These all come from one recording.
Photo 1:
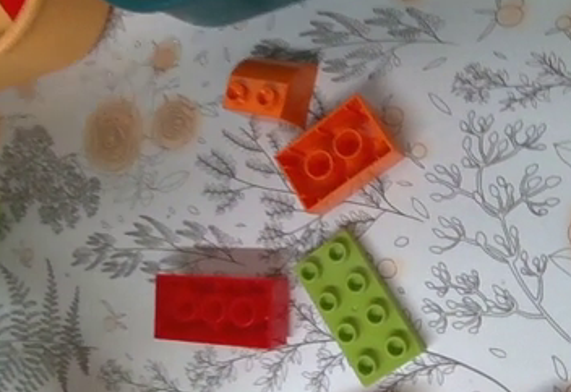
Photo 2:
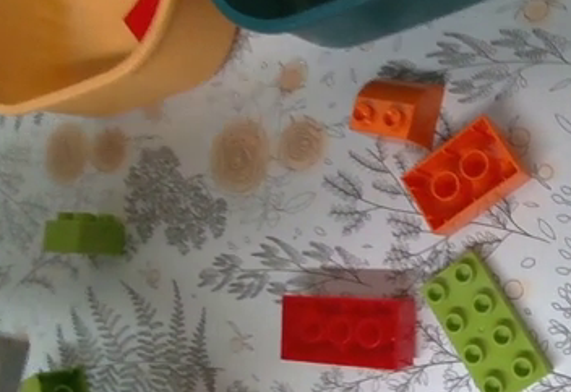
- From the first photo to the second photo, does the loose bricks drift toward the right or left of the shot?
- right
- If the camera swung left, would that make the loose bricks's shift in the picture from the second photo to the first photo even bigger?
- no
